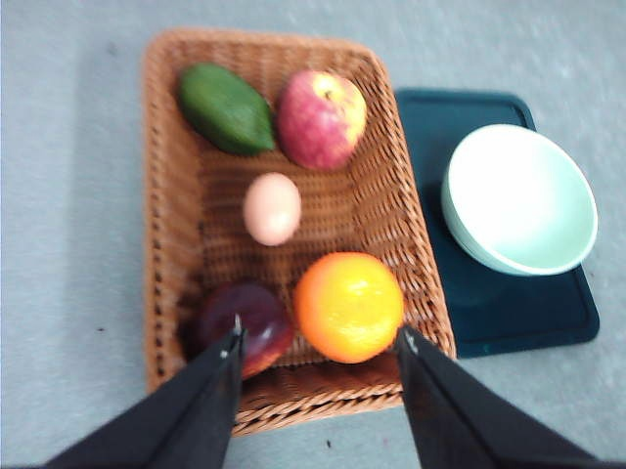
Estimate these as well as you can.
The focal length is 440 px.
What's the range from the camera to the surface at (270, 142)? Tell me briefly. 0.361 m.
How far from the surface at (597, 103) is the surface at (399, 20)? Answer in a sentence. They're about 0.257 m apart.
Am I right that the surface at (101, 58) is closer to the camera than the surface at (399, 20), or not? Yes or no? Yes
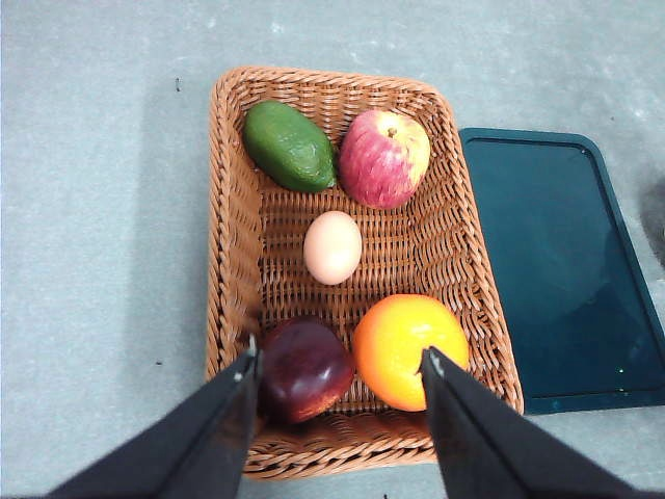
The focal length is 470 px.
What's the range from the camera to the surface at (378, 51)? Tell me briefly. 0.505 m.
How far from the surface at (410, 230) is the surface at (131, 372)? Answer in a sentence. They're about 0.242 m apart.
Am I right that the surface at (131, 372) is closer to the camera than the surface at (606, 136), or not? Yes or no? Yes
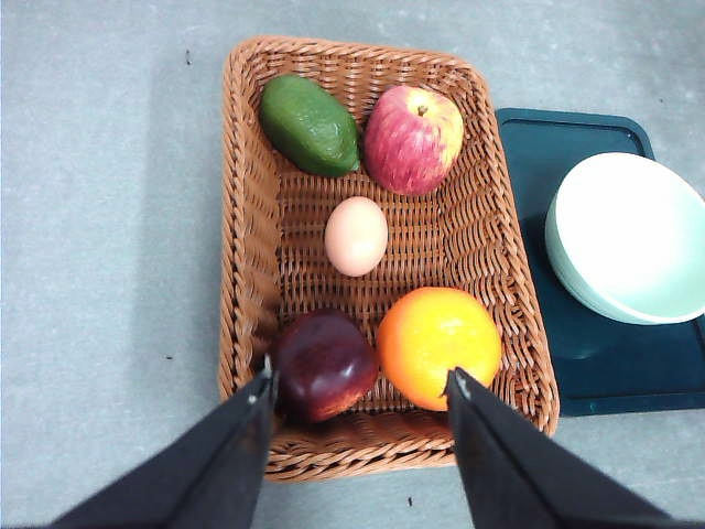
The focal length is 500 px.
What's the range from the camera to the surface at (327, 243)? Tell me briefly. 0.346 m.
How far from the surface at (585, 443) is the surface at (473, 464)? Answer in a sentence. They're about 0.310 m apart.
Am I right that the surface at (626, 73) is closer to the camera than the surface at (207, 245), or not? Yes or no? No
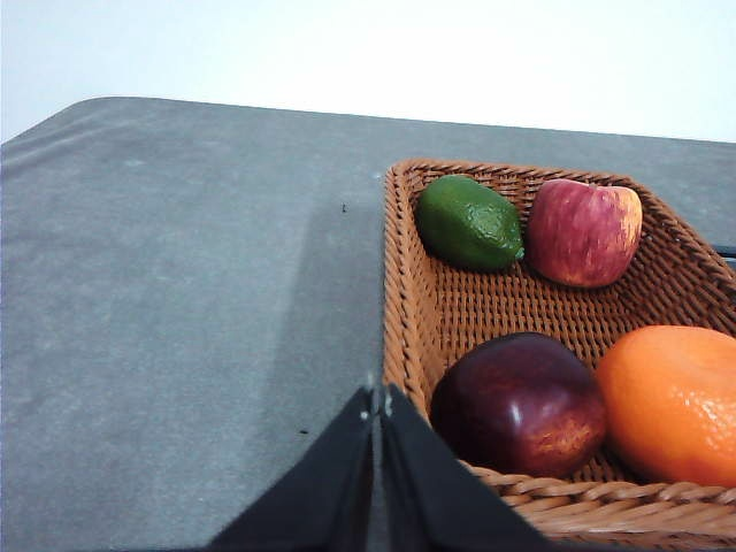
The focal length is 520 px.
What's the range from the camera to the surface at (154, 478)? Tell me briefly. 0.232 m.
How far from the surface at (550, 346) is the surface at (592, 378)? Answer in a sentence. They're about 0.021 m apart.
Am I right that the surface at (482, 297) is closer to the camera than the surface at (618, 37), or not? Yes or no? Yes
